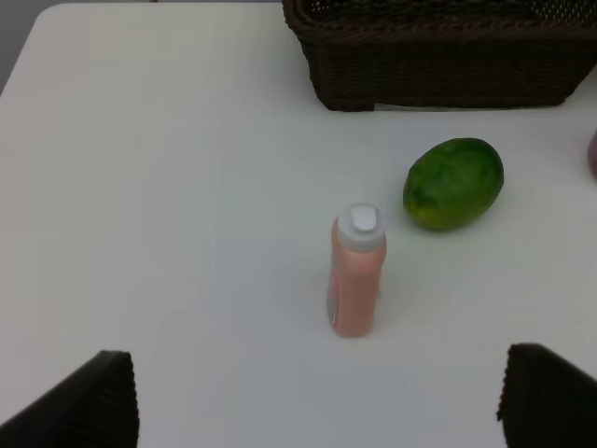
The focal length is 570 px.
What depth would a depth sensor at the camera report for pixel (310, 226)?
46.0 centimetres

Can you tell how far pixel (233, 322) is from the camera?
40.6 centimetres

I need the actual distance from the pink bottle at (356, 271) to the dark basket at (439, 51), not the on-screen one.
23.7 centimetres

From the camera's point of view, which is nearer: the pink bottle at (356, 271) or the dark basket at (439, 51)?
the pink bottle

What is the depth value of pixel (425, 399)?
37.1 centimetres

